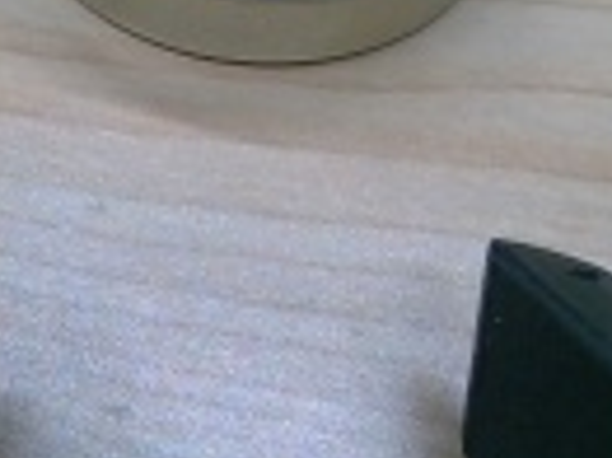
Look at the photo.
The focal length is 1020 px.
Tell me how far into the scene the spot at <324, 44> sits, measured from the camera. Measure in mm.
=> 133 millimeters
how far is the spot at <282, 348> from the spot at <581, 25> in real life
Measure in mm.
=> 65 millimeters
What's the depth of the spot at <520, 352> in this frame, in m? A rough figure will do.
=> 0.09 meters
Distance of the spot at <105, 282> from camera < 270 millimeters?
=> yes
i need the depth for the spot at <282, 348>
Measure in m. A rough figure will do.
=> 0.11 meters
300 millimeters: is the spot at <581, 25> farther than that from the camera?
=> no
